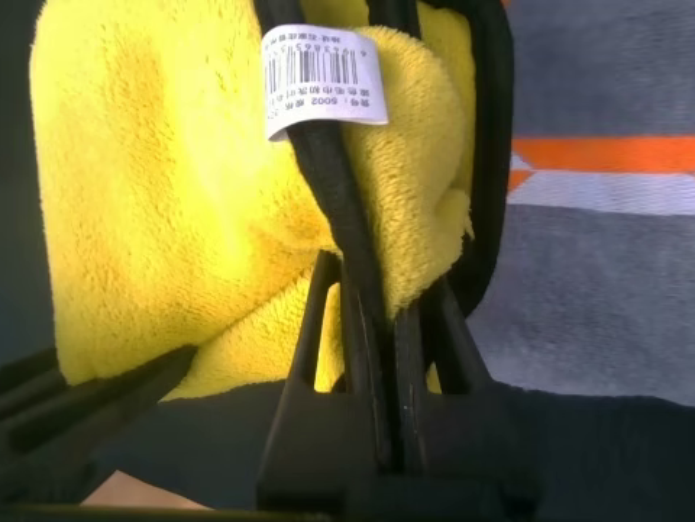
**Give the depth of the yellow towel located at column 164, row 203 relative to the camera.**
12.7 cm

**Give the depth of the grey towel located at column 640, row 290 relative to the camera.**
22.9 cm

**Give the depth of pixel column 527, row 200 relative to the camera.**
23.3 cm

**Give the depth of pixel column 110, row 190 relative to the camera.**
12.5 cm

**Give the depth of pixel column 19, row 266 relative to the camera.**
46.8 cm

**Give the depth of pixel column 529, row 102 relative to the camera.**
21.8 cm

